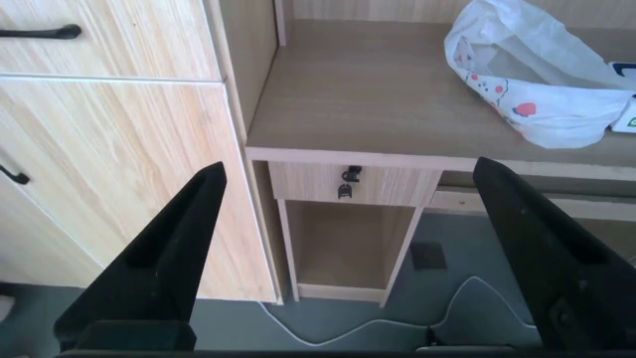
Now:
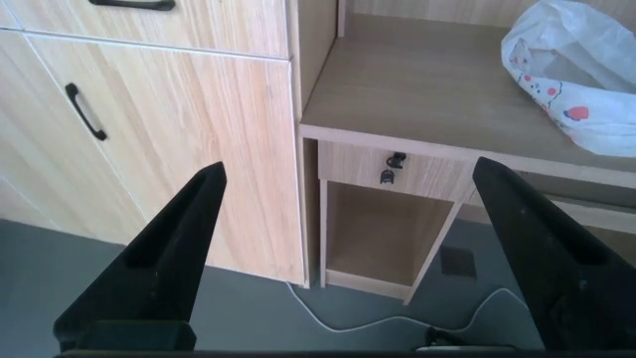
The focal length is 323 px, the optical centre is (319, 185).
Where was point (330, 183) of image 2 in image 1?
[288, 202]
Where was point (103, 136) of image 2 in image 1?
[25, 179]
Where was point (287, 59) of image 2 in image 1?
[220, 81]
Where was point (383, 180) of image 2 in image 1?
[341, 195]
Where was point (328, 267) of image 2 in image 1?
[299, 281]
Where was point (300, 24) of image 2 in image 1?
[230, 42]
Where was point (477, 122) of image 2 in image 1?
[429, 126]
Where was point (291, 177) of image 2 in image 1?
[245, 201]
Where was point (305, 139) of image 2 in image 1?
[254, 162]
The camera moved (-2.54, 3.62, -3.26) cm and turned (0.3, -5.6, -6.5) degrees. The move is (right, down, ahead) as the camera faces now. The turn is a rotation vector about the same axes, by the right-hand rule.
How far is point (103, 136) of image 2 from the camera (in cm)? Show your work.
In image 1: (25, 179)
Lens distortion: too large to triangulate
Estimated depth ≈ 65.3 cm
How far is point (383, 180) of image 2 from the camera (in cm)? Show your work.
In image 1: (341, 195)
Lens distortion: small
Without the rotation = (341, 195) rotated by (-0.3, 5.6, 6.5) degrees = (372, 201)
Parallax in y = 201 − 180 = 21 px
Pixels from centre = 201 − 185 = 16 px
Depth = (focal length × move down − pixels from centre × move ahead) ÷ parallax = (323 × 3.62 − 16 × (-3.26)) ÷ 21 = (1169.26 − (-52.16)) ÷ 21 = 1221.42 ÷ 21 = 58.2 cm
